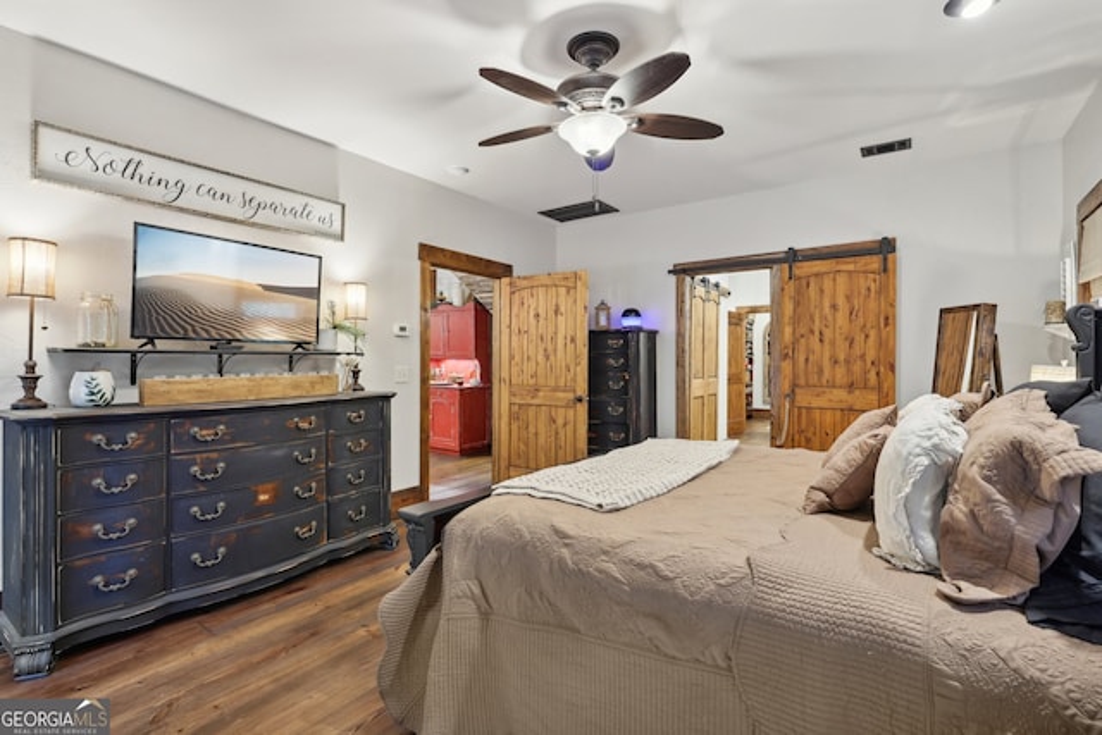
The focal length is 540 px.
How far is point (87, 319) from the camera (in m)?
2.594
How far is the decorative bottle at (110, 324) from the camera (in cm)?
263.8
